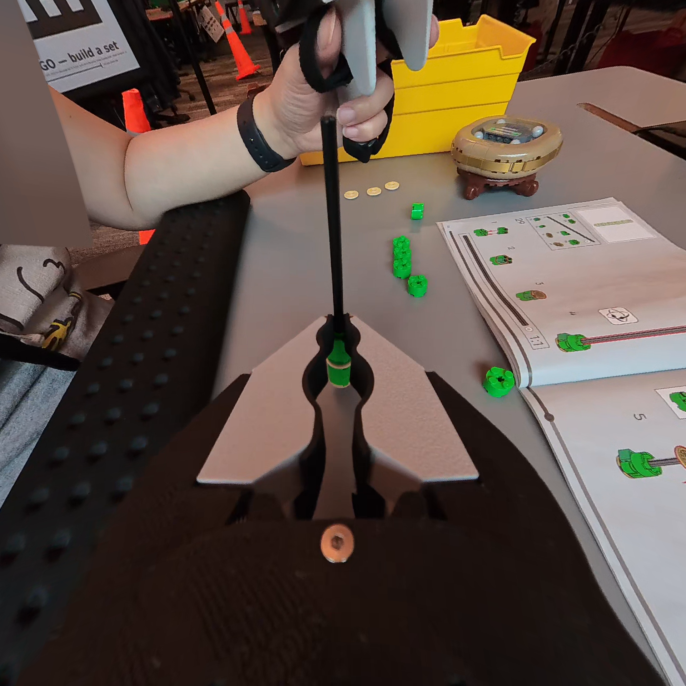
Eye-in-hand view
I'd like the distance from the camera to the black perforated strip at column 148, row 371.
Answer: I'd say 19.5 cm.
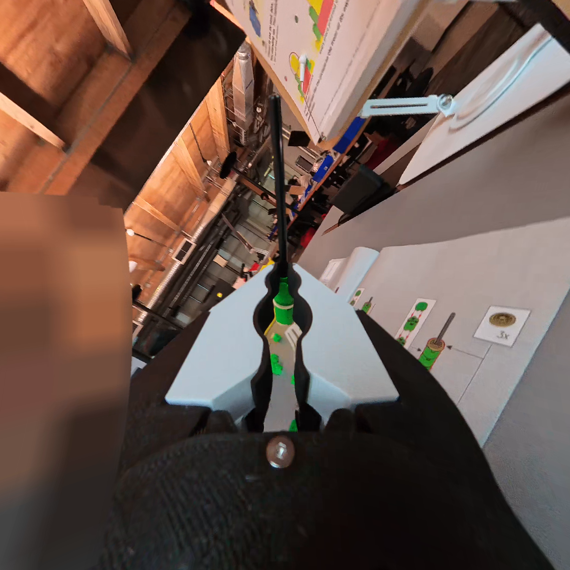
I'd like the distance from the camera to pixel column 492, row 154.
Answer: I'd say 21.1 cm.
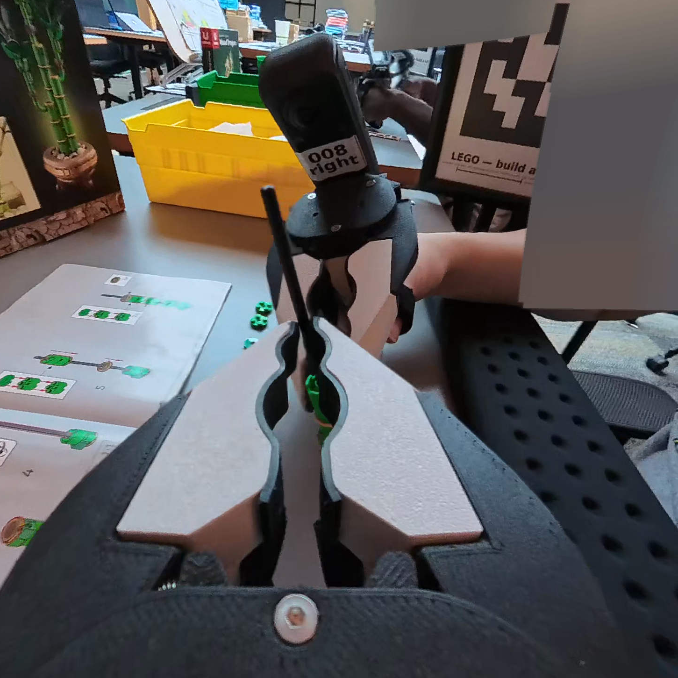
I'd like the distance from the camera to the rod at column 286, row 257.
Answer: I'd say 13.4 cm.
